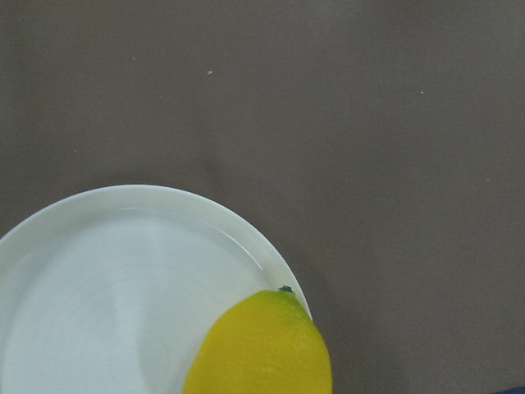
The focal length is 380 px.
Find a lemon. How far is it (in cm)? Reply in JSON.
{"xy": [268, 360], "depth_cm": 15.6}
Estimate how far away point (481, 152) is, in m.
0.229
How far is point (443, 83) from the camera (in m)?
0.234
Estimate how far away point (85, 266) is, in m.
0.206
